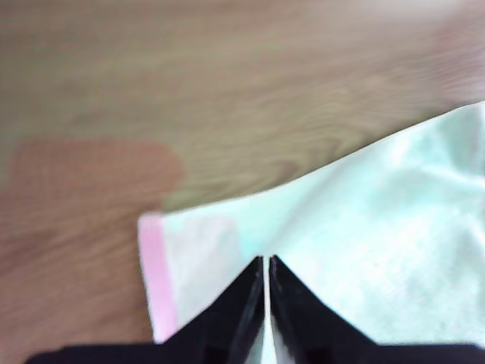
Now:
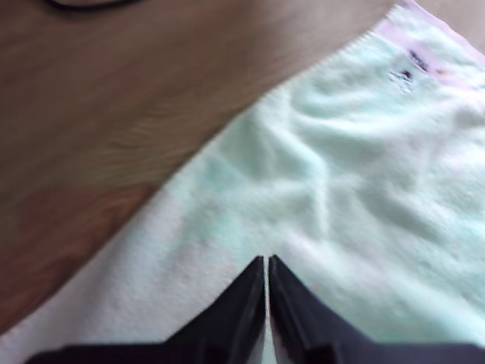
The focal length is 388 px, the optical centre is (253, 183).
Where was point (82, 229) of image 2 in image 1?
[309, 143]
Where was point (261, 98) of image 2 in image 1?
[483, 99]
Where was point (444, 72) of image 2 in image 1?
out of view
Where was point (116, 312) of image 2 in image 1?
[318, 224]
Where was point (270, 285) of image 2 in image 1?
on the gripper
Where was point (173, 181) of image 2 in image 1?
[390, 138]
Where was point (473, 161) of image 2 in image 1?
out of view
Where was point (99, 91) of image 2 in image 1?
[352, 35]
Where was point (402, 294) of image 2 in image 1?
out of view
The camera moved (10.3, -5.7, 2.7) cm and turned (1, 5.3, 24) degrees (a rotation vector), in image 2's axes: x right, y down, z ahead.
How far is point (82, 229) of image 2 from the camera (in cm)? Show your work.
In image 1: (309, 143)
Lens distortion: small
With the camera's turn undone = (309, 143) rotated by (-1, -5.3, -24) degrees = (254, 138)
Disparity in x = 254 - 82 = 172 px
Pixels from centre = 254 - 253 = 1 px
Depth = (focal length * move right - pixels from centre * move ahead) / disparity = (388 * 10.3 - 1 * 2.7) / 172 = (3996.4 - 2.7) / 172 = 3993.7 / 172 = 23.2 cm
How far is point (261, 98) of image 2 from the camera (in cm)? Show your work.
In image 1: (483, 99)
Lens distortion: small
With the camera's turn undone = (483, 99) rotated by (-1, -5.3, -24) degrees = (388, 35)
Disparity in x = 388 - 261 = 127 px
Pixels from centre = 388 - 253 = 135 px
Depth = (focal length * move right - pixels from centre * move ahead) / disparity = (388 * 10.3 - 135 * 2.7) / 127 = (3996.4 - 364.5) / 127 = 3631.9 / 127 = 28.6 cm
